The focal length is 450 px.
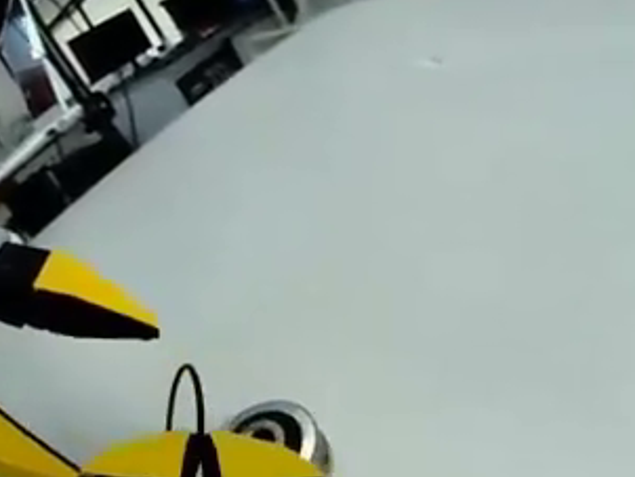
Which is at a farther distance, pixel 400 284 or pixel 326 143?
pixel 326 143

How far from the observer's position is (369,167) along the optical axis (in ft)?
1.045

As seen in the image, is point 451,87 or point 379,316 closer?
point 379,316

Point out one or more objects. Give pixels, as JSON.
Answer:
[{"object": "thin rubber ring", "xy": [177, 406]}]

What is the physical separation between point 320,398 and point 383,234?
0.347 feet

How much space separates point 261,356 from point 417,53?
1.352ft

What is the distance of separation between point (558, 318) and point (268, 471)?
0.135m

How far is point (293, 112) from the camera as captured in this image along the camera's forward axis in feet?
1.594

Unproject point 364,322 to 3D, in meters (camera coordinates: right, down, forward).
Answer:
(0.023, 0.039, 0.205)

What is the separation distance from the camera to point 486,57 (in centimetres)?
39.3

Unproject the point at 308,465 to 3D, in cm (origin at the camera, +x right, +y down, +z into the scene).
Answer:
(0.0, 4.8, 8.7)

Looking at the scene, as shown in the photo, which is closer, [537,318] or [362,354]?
[537,318]

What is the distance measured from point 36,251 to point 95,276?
2.7 cm

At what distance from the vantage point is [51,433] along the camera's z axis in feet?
0.674

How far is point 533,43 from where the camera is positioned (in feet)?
1.256

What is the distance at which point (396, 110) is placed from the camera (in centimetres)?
38.0

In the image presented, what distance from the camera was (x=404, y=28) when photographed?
1.979 feet

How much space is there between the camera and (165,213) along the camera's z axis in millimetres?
404
